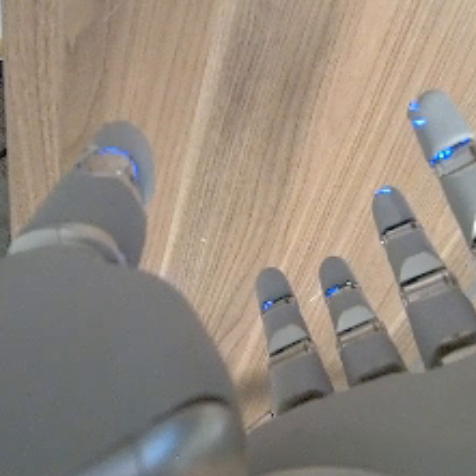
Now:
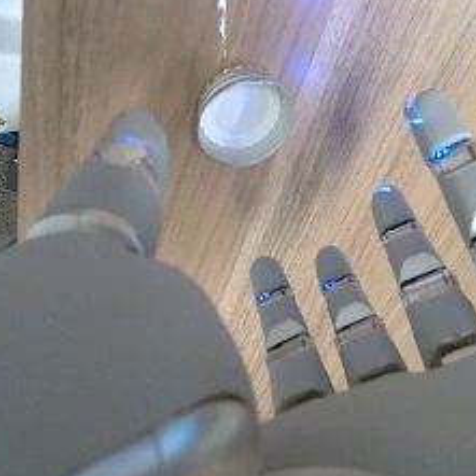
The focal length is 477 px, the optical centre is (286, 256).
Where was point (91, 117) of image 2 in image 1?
out of view
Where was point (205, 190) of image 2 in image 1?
[164, 4]
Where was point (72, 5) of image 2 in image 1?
out of view
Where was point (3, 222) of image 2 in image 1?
hidden
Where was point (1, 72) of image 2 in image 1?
out of view
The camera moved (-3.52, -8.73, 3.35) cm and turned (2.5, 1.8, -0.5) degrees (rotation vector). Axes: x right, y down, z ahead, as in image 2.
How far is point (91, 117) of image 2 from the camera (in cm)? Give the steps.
Match in image 1: out of view, so can't triangulate
Depth by eye ≈ 19.3 cm
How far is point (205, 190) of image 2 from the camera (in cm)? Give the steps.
Match in image 1: (164, 4)
Lens distortion: small, but non-square pixels can throw off triangulation
Depth by eye ≈ 23.2 cm
